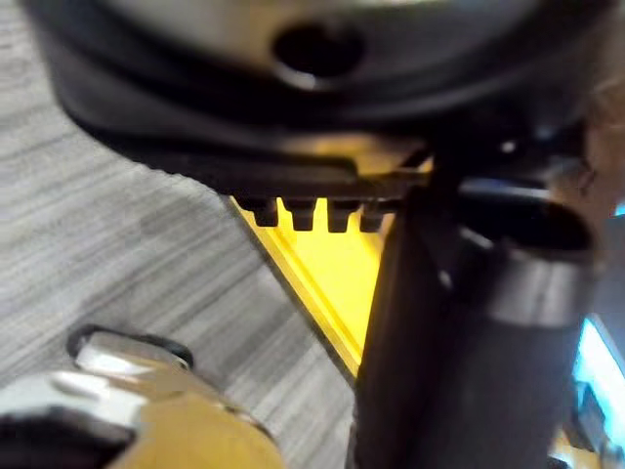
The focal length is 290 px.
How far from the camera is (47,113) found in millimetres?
516

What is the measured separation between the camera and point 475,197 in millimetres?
53

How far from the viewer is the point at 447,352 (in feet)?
0.159

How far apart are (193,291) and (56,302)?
0.212 metres

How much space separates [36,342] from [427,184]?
66.5cm

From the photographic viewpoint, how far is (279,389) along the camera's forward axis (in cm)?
63.4

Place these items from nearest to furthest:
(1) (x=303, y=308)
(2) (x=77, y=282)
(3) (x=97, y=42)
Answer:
(3) (x=97, y=42) < (2) (x=77, y=282) < (1) (x=303, y=308)

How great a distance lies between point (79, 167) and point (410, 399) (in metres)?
0.682

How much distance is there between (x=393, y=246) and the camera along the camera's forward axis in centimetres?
6.4

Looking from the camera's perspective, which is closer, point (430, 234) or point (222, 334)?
point (430, 234)

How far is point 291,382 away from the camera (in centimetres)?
64.8

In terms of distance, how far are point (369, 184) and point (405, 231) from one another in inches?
0.53

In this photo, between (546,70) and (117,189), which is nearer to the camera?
(546,70)

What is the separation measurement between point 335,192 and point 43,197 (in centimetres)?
65.3

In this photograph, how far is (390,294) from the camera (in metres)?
0.062

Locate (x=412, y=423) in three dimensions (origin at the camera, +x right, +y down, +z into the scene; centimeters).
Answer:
(1.6, 3.2, 5.4)

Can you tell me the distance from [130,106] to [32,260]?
0.631 m

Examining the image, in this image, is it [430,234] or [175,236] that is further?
[175,236]

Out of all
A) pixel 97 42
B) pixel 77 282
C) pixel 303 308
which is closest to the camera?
pixel 97 42

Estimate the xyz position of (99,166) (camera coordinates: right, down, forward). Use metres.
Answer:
(-0.416, -0.153, 0.540)

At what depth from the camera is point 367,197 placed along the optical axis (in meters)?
0.071

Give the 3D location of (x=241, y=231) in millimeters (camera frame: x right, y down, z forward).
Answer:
(-182, -41, 638)

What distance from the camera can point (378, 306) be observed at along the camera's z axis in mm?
68
